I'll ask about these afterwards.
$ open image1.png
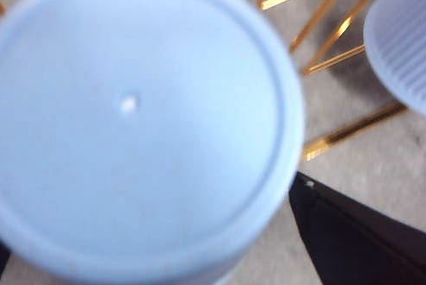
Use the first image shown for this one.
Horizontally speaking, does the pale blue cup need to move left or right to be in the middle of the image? right
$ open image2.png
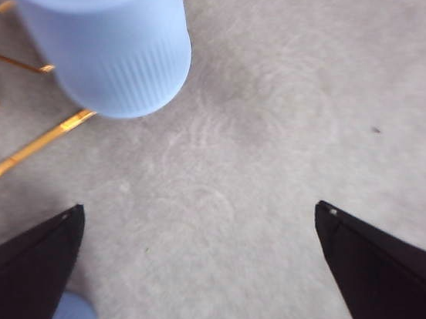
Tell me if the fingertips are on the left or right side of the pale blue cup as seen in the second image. right
